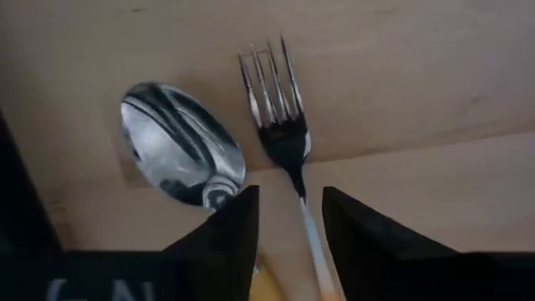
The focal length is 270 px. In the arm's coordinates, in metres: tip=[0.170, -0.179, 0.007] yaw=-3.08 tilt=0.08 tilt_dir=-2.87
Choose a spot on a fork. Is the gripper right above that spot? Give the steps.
Fork: pixel (276, 125)
Where the gripper would land: (288, 183)
Offset right in the picture ~ -0.005 m
Offset up in the picture ~ 0.027 m
Picture right, in the arm's axes = (cos(yaw), sin(yaw)) = (cos(-3.08), sin(-3.08)) = (-0.998, -0.062)
Picture up, in the arm's axes = (-sin(yaw), cos(yaw)) = (0.062, -0.998)
Move = offset right * picture right + offset up * picture up = -0.005 * (-0.998, -0.062) + 0.027 * (0.062, -0.998) = (0.007, -0.027) m
New position = tip + move = (0.170, -0.179) + (0.007, -0.027) = (0.177, -0.206) m
Distance to move = sqrt(0.007**2 + (-0.027)**2) = 0.028 m
Lined up (within 0.02 m)? 0.028 >= 0.02, so no
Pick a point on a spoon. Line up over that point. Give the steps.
Spoon: pixel (180, 155)
Where the gripper would land: (288, 183)
Offset right in the picture ~ -0.045 m
Offset up in the picture ~ 0.018 m
Picture right, in the arm's axes = (cos(yaw), sin(yaw)) = (cos(-3.08), sin(-3.08)) = (-0.998, -0.062)
Picture up, in the arm's axes = (-sin(yaw), cos(yaw)) = (0.062, -0.998)
Move = offset right * picture right + offset up * picture up = -0.045 * (-0.998, -0.062) + 0.018 * (0.062, -0.998) = (0.046, -0.015) m
New position = tip + move = (0.170, -0.179) + (0.046, -0.015) = (0.216, -0.194) m
Distance to move = sqrt(0.046**2 + (-0.015)**2) = 0.048 m
Lined up to begin with (within 0.02 m)? 0.048 >= 0.02, so no
